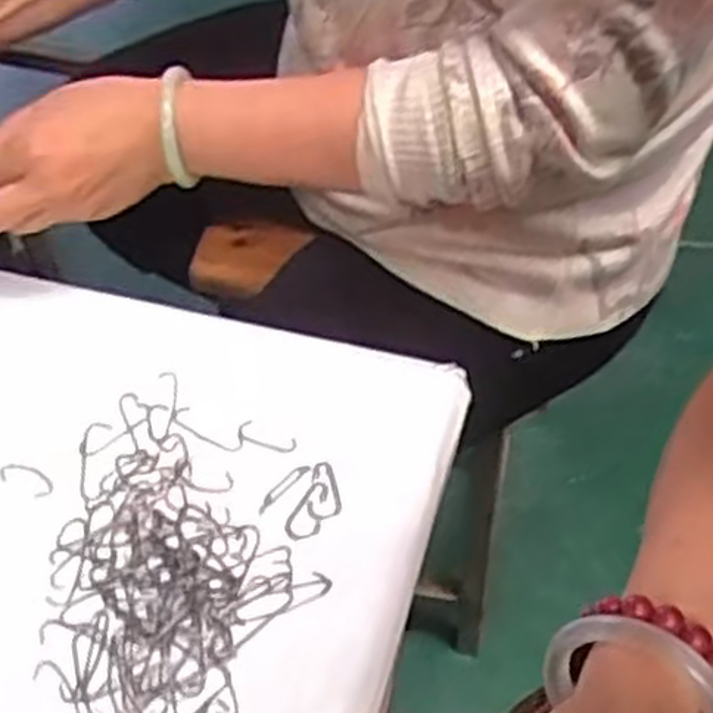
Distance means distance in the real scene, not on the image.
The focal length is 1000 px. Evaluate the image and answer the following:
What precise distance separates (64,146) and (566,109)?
0.249 metres

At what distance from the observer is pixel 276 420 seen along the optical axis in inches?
21.22

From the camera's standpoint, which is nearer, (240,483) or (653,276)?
(240,483)

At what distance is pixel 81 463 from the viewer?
1.710ft

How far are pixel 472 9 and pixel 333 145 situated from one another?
0.113 metres

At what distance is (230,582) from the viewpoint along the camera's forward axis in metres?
0.476

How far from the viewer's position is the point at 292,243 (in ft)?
2.822

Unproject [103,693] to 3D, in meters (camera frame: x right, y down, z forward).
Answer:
(-0.117, 0.155, 0.439)

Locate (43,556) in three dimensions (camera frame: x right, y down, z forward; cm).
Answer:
(-15.8, 10.0, 48.7)

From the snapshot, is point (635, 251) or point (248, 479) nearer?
point (248, 479)

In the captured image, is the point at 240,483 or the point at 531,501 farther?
the point at 531,501

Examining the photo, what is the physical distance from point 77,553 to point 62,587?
0.064ft

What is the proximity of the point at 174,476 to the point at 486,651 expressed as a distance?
2.924ft

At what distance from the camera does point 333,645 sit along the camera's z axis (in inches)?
18.01

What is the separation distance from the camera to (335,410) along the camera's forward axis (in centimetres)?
54.1

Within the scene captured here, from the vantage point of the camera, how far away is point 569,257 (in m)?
0.666

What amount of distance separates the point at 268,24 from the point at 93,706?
2.086ft

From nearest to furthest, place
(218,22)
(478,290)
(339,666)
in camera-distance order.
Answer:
(339,666) < (478,290) < (218,22)

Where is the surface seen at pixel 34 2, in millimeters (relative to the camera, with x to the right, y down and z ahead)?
(-192, -207, 620)

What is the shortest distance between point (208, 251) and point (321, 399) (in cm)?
34.9

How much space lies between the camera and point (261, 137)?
556mm

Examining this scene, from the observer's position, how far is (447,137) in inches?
20.04

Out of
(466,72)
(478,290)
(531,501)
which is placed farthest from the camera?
(531,501)
